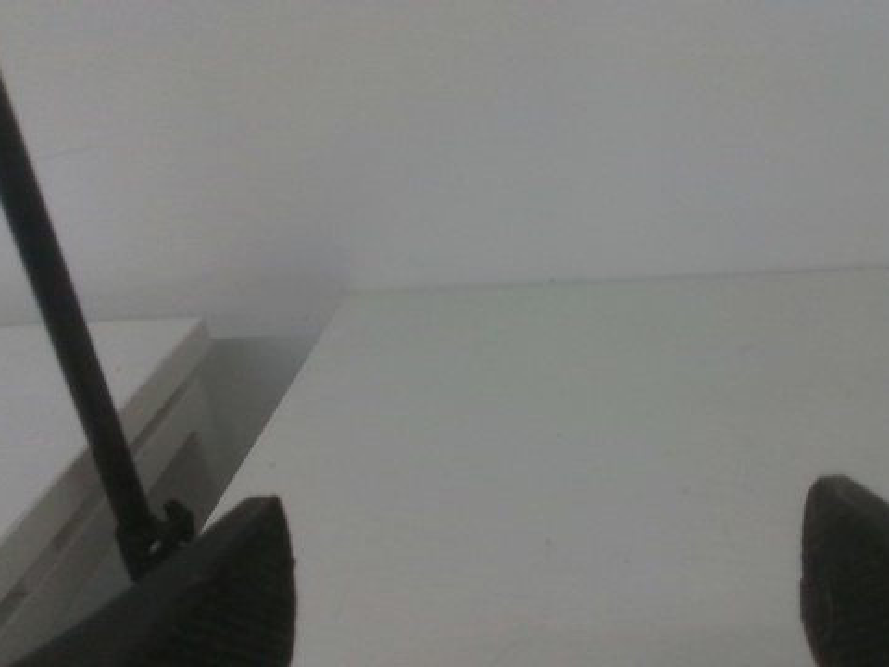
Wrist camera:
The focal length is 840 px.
Measure how far the thin black rod seen at (47, 295) is from the gripper's fingertips. Answer: Around 37.4 cm.
